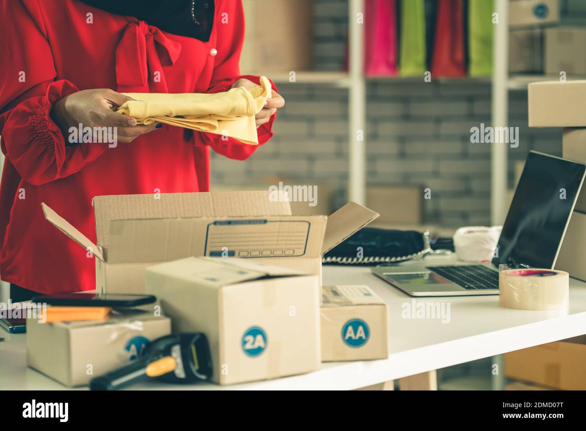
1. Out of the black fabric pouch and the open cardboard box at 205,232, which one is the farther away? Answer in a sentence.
It's the black fabric pouch.
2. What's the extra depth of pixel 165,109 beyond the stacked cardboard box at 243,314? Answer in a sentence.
Pixel 165,109 is 43 cm farther back.
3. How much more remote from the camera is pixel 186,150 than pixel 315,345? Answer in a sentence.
That's about 79 cm.
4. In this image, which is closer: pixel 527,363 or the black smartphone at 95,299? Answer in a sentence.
It looks like the black smartphone at 95,299 is nearer.
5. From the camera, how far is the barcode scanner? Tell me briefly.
Close to 133 cm.
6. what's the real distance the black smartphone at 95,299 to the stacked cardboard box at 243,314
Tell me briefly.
roughly 21 cm
